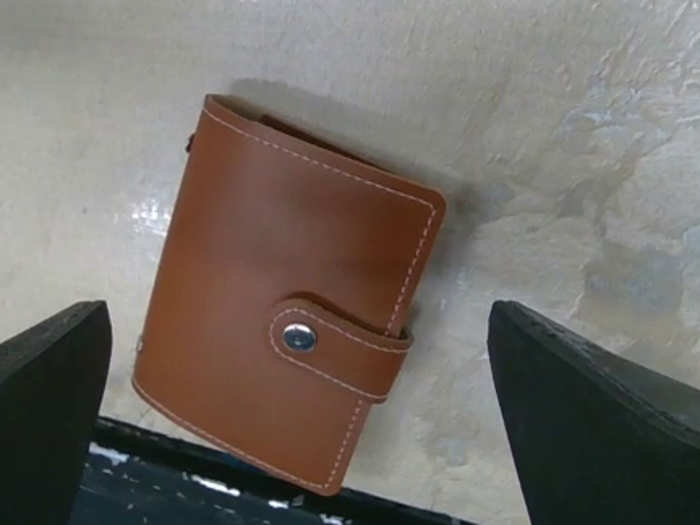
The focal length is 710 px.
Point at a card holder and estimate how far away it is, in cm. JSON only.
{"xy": [303, 230], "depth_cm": 19.5}
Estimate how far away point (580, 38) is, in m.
0.177
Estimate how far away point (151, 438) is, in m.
0.258
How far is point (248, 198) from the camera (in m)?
0.200
